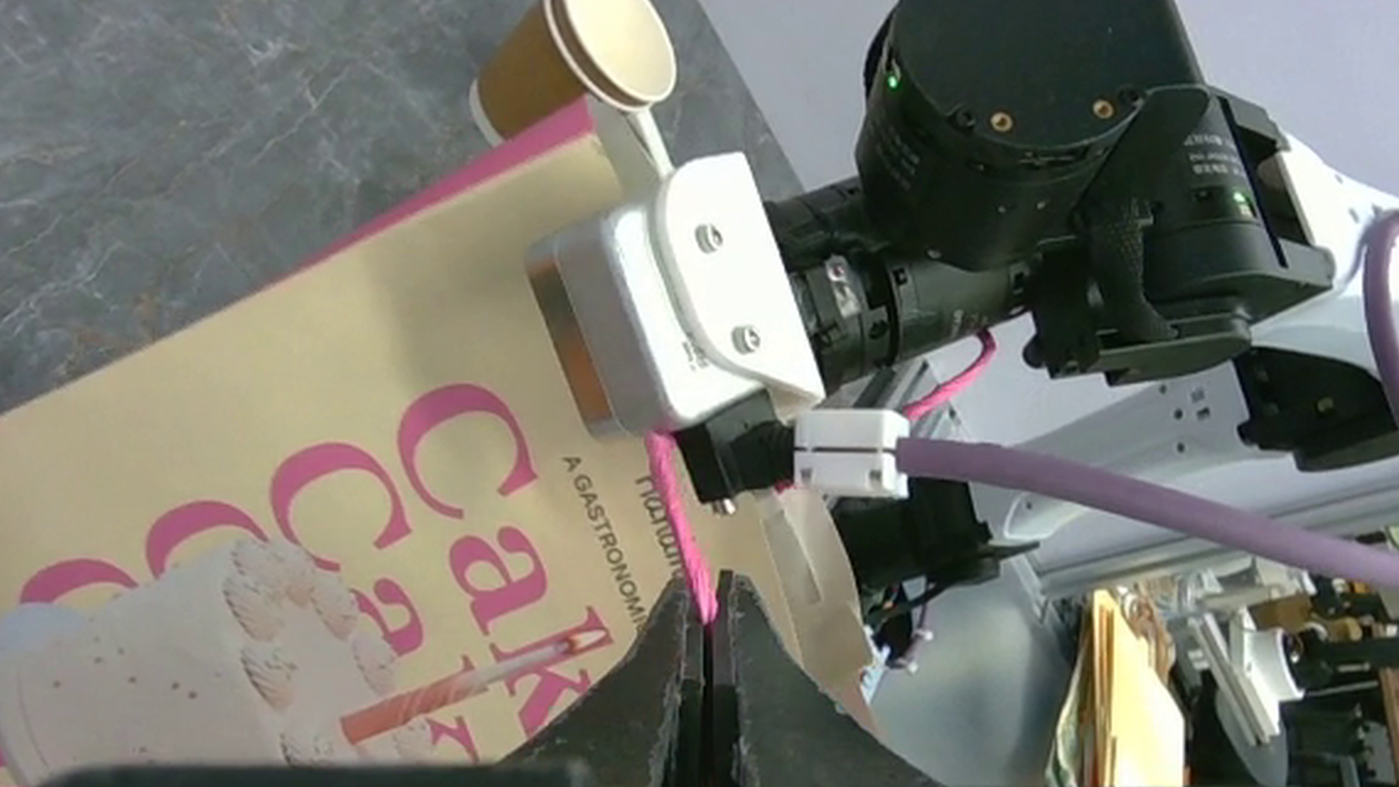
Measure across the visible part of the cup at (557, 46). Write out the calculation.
True size ≈ 10.4 cm
Edge pixels: (490, 60), (661, 25)
Apparent size = √((661 − 490)² + (60 − 25)²) = 175 px
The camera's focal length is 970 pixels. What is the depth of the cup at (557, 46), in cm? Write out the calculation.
Distance from the camera = focal length × true size ÷ apparent size = 970 × 10.4 ÷ 175 = 57.6 cm
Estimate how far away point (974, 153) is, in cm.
20.1
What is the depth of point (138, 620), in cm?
24.2
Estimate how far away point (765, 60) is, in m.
0.881
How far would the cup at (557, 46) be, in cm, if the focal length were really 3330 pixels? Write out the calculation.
Distance from the camera = focal length × true size ÷ apparent size = 3330 × 10.4 ÷ 175 = 197.9 cm
